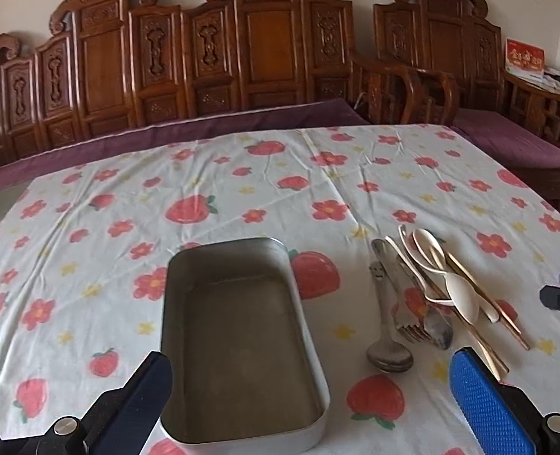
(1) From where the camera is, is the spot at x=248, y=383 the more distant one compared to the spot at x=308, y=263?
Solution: No.
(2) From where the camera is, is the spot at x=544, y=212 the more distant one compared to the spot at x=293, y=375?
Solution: Yes.
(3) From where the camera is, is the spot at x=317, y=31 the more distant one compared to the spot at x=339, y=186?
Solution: Yes.
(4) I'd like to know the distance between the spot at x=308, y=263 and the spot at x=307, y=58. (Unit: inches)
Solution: Looks like 45.1 inches.
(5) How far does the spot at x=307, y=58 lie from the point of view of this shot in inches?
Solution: It's 50.2 inches away.
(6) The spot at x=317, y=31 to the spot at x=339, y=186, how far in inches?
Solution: I'd say 40.1 inches.
